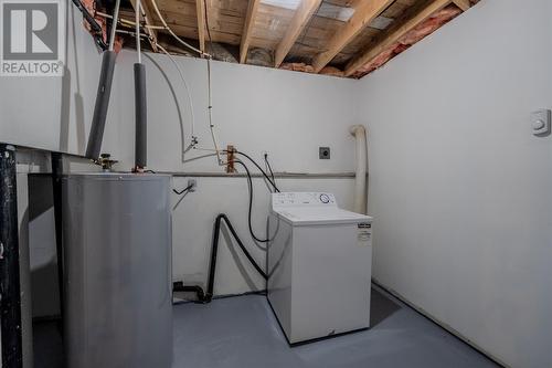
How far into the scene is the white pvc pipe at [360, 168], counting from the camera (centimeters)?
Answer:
About 278.8 cm
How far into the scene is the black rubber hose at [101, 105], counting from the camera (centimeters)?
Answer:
About 155.7 cm
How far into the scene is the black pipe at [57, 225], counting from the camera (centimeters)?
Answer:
About 156.6 cm
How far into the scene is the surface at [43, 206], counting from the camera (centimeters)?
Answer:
About 154.7 cm
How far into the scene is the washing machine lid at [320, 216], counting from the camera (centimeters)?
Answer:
About 210.5 cm
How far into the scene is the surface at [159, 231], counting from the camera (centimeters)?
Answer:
About 152.3 cm
